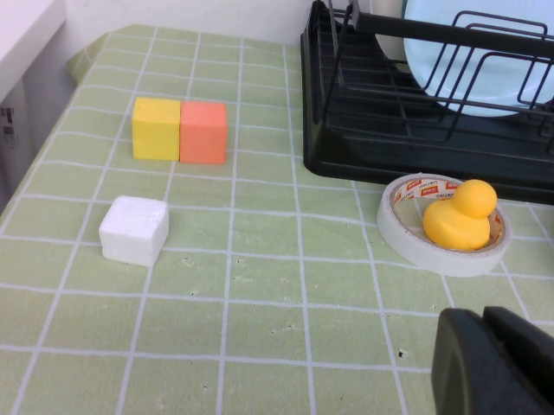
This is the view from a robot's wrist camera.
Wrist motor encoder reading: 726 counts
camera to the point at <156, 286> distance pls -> About 33.6 centimetres
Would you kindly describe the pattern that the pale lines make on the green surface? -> The pale lines form a grid, like the joints between square tiles.
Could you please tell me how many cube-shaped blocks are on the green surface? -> There are three cube-shaped blocks.
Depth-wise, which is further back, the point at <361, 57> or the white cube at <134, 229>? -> The point at <361, 57>
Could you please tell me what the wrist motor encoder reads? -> 726 counts
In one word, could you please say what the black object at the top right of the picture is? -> Rack
